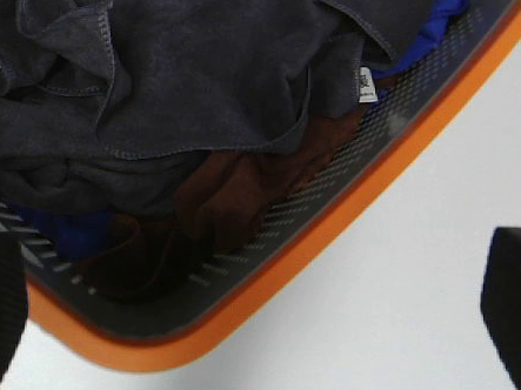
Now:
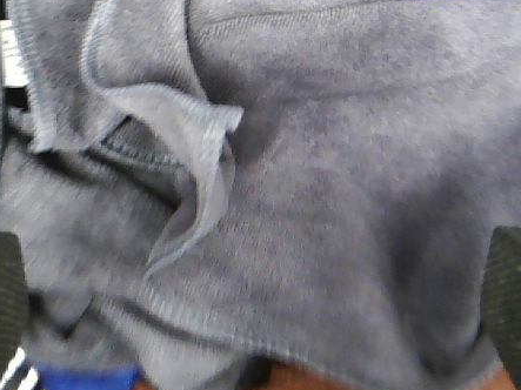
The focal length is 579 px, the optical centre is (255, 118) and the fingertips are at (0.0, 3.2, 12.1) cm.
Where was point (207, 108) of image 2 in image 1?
[93, 5]
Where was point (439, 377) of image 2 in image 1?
[278, 134]
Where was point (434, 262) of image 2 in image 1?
[260, 89]
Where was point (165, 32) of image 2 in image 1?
out of view
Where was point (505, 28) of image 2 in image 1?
out of view
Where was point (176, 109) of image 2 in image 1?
[79, 19]
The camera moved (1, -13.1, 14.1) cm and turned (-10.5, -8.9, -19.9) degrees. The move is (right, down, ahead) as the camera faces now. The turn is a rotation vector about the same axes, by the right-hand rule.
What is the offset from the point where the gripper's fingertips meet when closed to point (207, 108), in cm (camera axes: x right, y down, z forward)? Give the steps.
Same point in image 1: (93, 5)
Lens distortion: small
Without the rotation = (93, 5) rotated by (10.5, 8.9, 19.9) degrees = (246, -140)
Shift in y = -140 - 108 = -248 px
Pixels from centre = -140 - 118 = -258 px
Depth = (focal length * move down - pixels from centre * move ahead) / shift = (579 * (-13.1) - (-258) * 14.1) / (-248) = (-7584.9 - (-3637.8)) / (-248) = -3947.1 / (-248) = 15.9 cm
Right of the camera = (x - centre x) * depth / focal length = (207 - 255) * 15.9 / 579 = -1.3 cm
Down from the camera = (y - centre y) * depth / focal length = (108 - 118) * 15.9 / 579 = -0.3 cm
Offset = (right, down, depth) - fingertips = (-1.3, -0.3, 15.9) - (0.0, 3.2, 12.1) = (-1.3, -3.5, 3.8) cm
Between the fingers? no
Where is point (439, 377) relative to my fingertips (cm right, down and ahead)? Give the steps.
Same point in image 1: (278, 134)
Lens distortion: small
Without the rotation = (278, 134) rotated by (10.5, 8.9, 19.9) degrees = (380, 51)
Shift in y = 51 - 377 = -326 px
Pixels from centre = 51 - 118 = -67 px
Depth = (focal length * move down - pixels from centre * move ahead) / shift = (579 * (-13.1) - (-67) * 14.1) / (-326) = (-7584.9 - (-944.7)) / (-326) = -6640.2 / (-326) = 20.4 cm
Right of the camera ≈ 6.4 cm
Down from the camera ≈ 9.0 cm
Offset = (right, down, depth) - fingertips = (6.4, 9.0, 20.4) - (0.0, 3.2, 12.1) = (6.4, 5.8, 8.3) cm
Between the fingers? no
